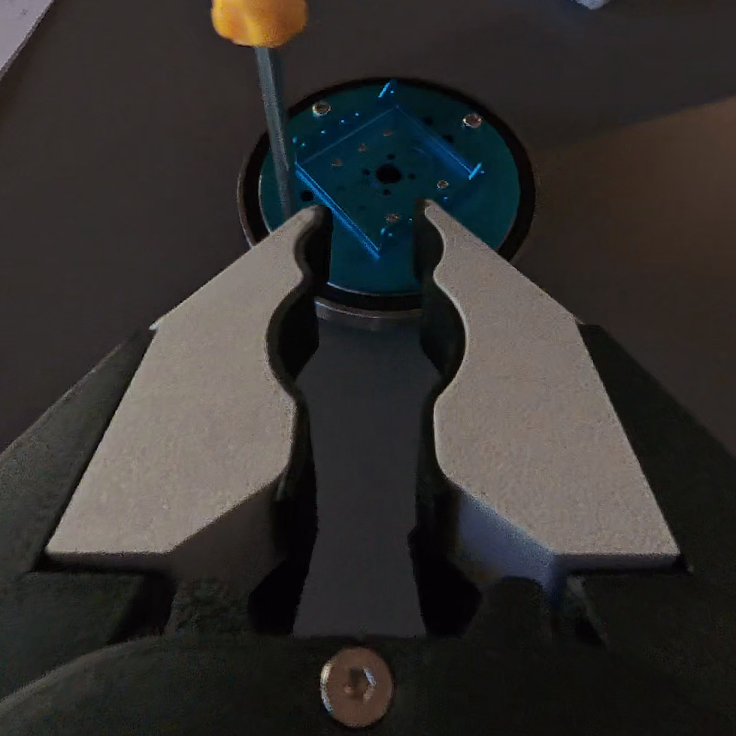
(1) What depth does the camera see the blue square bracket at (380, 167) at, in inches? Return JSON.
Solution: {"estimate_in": 7.1}
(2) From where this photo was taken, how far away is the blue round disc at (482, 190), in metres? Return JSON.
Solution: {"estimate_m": 0.177}
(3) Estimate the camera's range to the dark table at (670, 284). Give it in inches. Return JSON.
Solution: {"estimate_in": 7.4}
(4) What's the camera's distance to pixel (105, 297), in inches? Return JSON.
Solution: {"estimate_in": 7.5}
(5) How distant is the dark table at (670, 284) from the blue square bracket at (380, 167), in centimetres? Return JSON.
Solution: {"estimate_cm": 9.9}
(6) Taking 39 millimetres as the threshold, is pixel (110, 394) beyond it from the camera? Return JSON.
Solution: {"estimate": true}
